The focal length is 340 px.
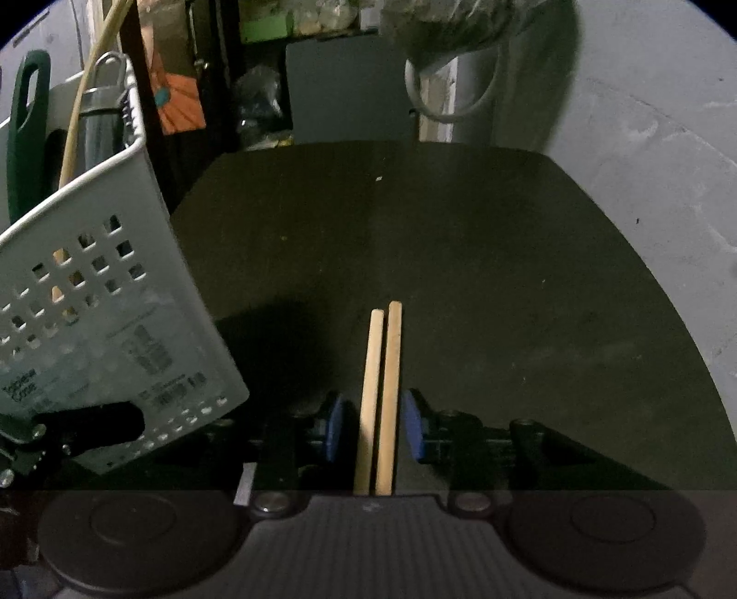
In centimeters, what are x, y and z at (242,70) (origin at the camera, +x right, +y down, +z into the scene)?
(-66.3, -125.6, 128.2)

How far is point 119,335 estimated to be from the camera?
97 millimetres

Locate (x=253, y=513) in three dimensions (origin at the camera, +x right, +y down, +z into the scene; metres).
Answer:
(-0.020, 0.032, 0.049)

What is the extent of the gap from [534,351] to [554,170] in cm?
31.0

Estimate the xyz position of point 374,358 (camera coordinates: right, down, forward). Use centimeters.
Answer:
(0.0, 2.1, 18.7)

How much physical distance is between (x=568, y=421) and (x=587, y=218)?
24.1 cm

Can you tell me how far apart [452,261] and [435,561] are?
22.7 cm

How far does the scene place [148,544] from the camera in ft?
0.113

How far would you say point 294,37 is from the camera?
1241mm

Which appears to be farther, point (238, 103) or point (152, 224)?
point (238, 103)

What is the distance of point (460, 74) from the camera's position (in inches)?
20.22

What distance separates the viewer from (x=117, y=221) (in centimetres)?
7.8

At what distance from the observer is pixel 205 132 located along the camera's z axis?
1.227 metres

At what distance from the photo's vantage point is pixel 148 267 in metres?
0.092

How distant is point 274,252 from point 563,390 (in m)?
0.225

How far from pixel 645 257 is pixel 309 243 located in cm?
31.6

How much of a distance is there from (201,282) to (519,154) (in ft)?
1.370

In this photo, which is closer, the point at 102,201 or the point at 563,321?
the point at 102,201

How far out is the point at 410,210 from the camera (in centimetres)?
29.0

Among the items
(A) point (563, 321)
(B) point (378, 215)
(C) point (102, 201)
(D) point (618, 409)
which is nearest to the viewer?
(C) point (102, 201)

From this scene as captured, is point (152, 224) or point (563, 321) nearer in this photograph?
point (152, 224)

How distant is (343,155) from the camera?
1.244 feet

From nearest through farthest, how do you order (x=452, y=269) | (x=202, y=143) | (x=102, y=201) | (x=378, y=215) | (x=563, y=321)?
(x=102, y=201), (x=563, y=321), (x=452, y=269), (x=378, y=215), (x=202, y=143)
